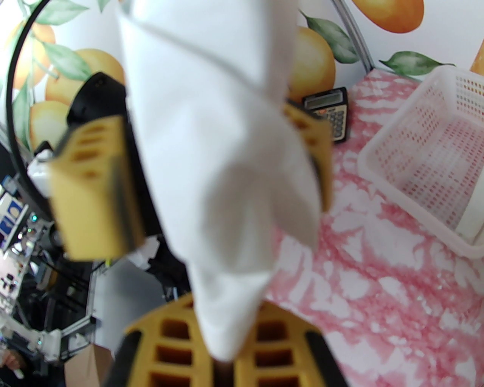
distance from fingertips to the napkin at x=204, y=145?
7.3 centimeters

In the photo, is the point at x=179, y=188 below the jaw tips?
no

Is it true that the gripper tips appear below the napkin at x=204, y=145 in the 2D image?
yes

